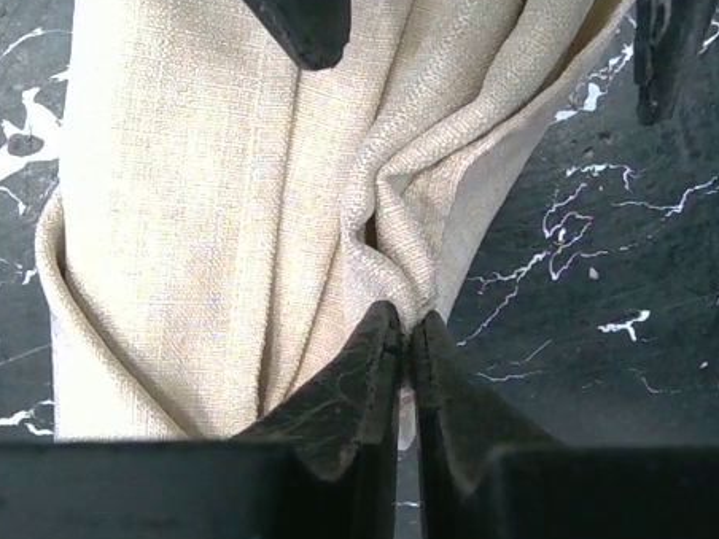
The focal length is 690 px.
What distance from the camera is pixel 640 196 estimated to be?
19.5 cm

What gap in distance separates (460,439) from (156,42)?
0.469 feet

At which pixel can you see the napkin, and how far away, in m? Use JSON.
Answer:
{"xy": [217, 169], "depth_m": 0.187}

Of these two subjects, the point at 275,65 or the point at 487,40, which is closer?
the point at 487,40

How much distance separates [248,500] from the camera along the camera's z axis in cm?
3.4

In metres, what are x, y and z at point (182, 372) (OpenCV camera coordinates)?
(-0.047, 0.028, 0.192)

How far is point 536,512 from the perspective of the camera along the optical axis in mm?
31

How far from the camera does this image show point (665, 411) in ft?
0.689

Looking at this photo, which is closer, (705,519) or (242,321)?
(705,519)

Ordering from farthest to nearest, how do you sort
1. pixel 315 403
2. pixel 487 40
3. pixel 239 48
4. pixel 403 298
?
pixel 239 48
pixel 487 40
pixel 403 298
pixel 315 403

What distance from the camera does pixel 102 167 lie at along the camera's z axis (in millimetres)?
182

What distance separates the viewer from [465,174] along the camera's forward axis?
154mm

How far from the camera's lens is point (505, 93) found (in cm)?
15.8

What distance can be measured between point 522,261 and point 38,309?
0.461 ft

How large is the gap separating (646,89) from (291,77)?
0.109m

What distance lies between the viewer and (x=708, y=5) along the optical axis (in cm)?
8.4

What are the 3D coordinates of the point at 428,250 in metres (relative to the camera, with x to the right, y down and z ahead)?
(0.015, -0.004, 0.148)

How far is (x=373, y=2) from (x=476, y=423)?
0.434 feet
